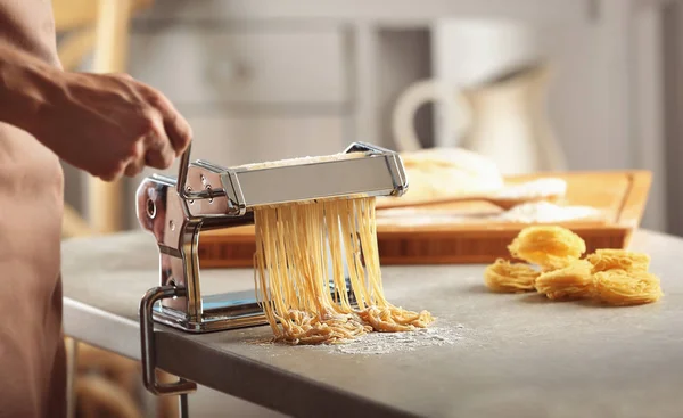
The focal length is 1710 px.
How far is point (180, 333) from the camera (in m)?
1.34
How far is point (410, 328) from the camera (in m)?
1.33
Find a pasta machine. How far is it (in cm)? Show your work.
Pixel: (228, 211)
Edge pixels: (141, 302), (362, 142)
Span in pixels = √((362 − 141)² + (302 − 142)²) = 273 px
Physical span ≈ 21.3 cm
Depth = focal length × physical span / span in pixels = 1710 × 21.3 / 273 = 133.4 cm
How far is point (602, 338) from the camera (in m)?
1.28
